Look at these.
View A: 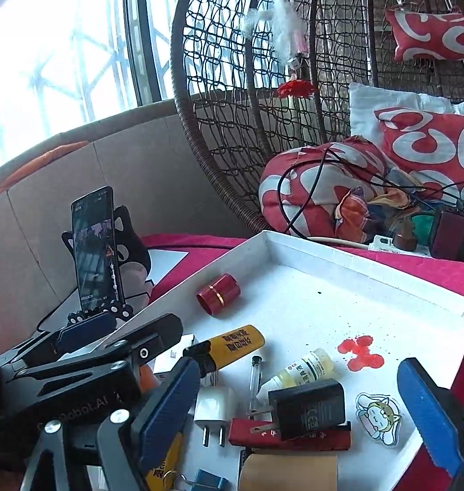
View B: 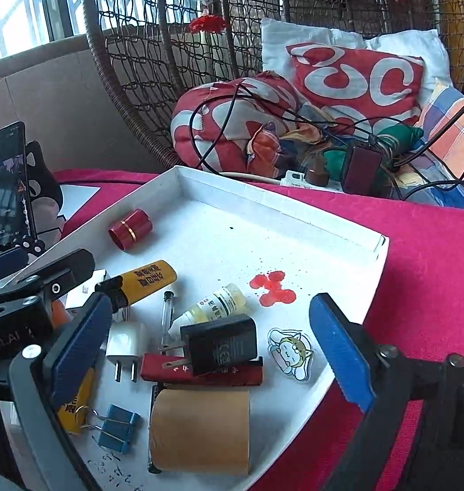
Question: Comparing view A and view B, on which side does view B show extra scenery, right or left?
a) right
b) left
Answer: a) right

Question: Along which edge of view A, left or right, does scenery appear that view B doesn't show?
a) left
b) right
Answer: a) left

